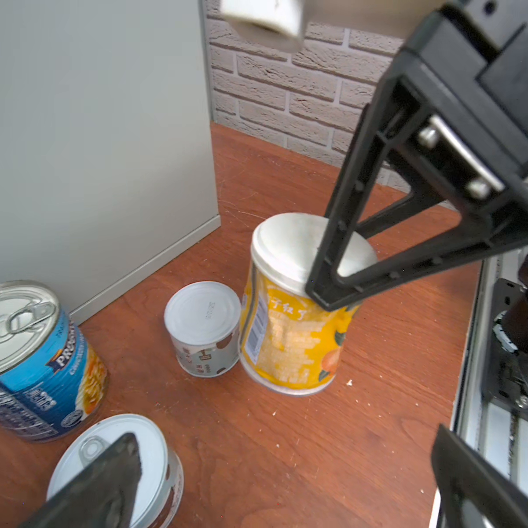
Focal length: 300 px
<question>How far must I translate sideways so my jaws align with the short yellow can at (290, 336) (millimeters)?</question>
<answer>right 3 millimetres</answer>
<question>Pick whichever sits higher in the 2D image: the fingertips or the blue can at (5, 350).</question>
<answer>the blue can at (5, 350)</answer>
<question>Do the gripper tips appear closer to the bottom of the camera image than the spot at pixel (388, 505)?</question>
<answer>no</answer>
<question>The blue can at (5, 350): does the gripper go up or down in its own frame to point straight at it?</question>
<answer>down</answer>
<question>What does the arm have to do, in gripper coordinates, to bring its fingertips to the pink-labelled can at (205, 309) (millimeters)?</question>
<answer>left 81 millimetres, down 78 millimetres, forward 198 millimetres</answer>
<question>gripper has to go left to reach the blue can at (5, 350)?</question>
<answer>yes</answer>
